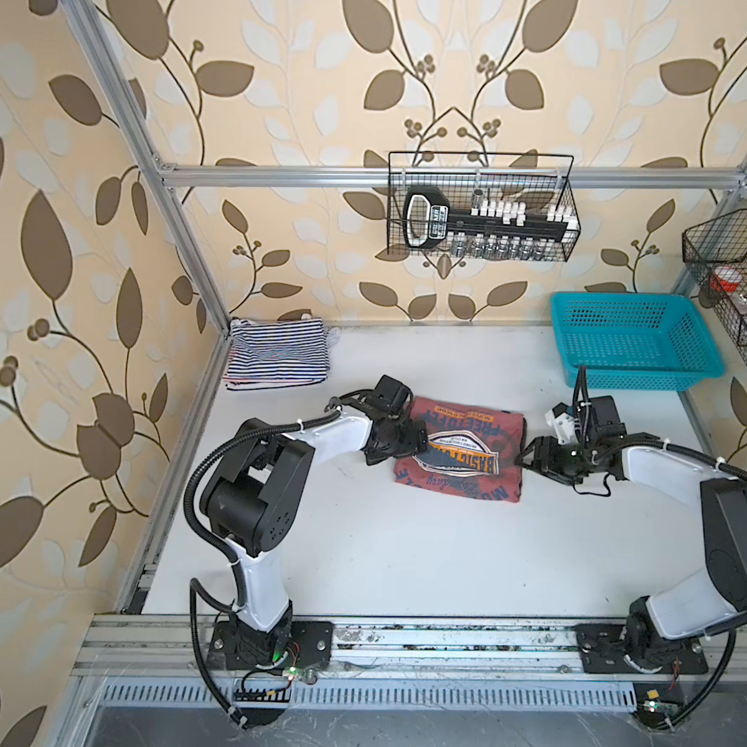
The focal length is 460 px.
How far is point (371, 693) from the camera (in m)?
0.720
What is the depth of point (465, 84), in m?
0.816
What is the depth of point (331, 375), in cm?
113.6
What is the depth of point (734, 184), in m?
0.935
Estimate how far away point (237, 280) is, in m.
1.162
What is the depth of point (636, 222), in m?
1.038
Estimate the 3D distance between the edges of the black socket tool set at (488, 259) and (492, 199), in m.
0.117
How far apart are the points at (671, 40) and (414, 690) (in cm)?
114.0
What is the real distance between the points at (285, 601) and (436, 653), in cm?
27.8
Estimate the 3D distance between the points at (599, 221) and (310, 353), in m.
0.735
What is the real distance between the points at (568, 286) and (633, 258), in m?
0.159
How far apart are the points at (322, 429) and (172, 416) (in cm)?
60.0
